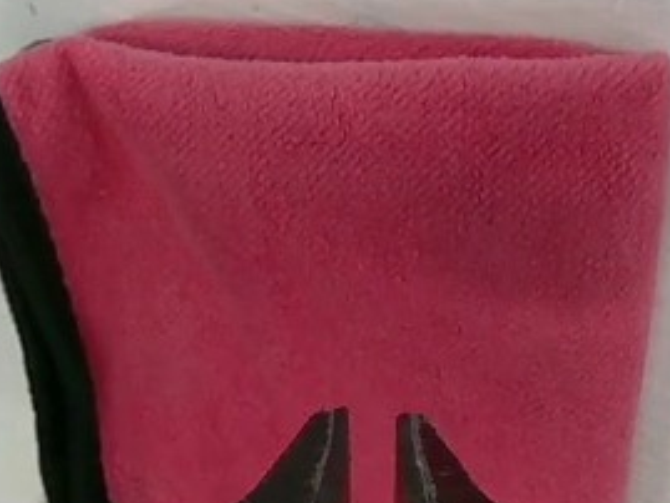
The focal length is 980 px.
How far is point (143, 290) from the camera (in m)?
0.228
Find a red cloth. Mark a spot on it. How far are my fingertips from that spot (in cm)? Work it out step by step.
Where the fingertips would meet: pixel (369, 435), depth ≈ 14.9 cm
Red cloth: pixel (384, 225), depth ≈ 19.7 cm
Ahead = object depth − fingertip depth = 19.7 − 14.9 = 4.8 cm
Right of the fingertips ≈ 0.3 cm
Down from the fingertips ≈ -3.6 cm
Straight-line distance = √(ahead² + right² + down²) = √(4.8² + 0.3² + (-3.6)²) = 6.0 cm
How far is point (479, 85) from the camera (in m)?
0.176
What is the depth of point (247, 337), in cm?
22.8
